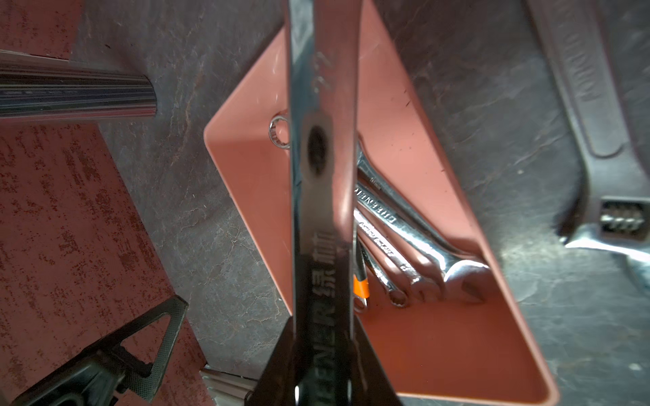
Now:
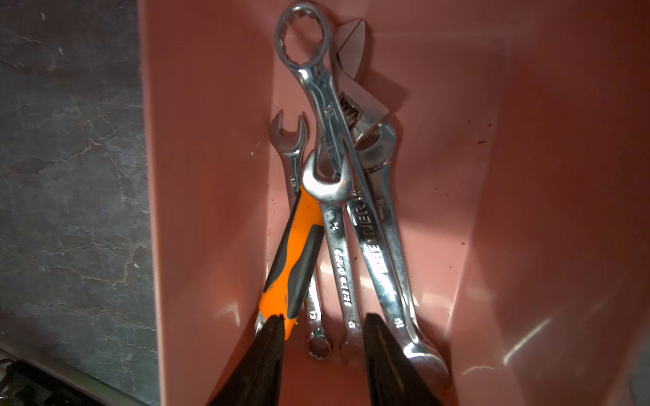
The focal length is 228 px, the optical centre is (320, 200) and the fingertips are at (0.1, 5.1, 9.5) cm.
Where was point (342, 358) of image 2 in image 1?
[419, 298]
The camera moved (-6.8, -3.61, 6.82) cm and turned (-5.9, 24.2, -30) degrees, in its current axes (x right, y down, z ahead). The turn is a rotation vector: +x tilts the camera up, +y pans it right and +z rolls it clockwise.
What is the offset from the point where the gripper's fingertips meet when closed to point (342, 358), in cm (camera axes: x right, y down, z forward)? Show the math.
In image 1: (419, 298)
Lens distortion: small
Without the rotation = (419, 298) rotated by (5.9, -24.2, 30) degrees = (269, 278)
Disparity in y = 278 - 358 = -80 px
Pixels from centre = 278 - 200 = 78 px
Depth = (focal length × move down - pixels from centre × move ahead) / disparity = (228 × (-3.61) - 78 × 6.82) / (-80) = (-823.08 - 531.96) / (-80) = -1355.04 / (-80) = 16.9 cm
Right of the camera ≈ 1.7 cm
Down from the camera ≈ 10.9 cm
From the fingertips = (right, down, depth) - fingertips = (1.7, 10.9, 16.9) - (0.1, 5.1, 9.5) = (1.6, 5.8, 7.4) cm
Would the fingertips close on that exact spot? no
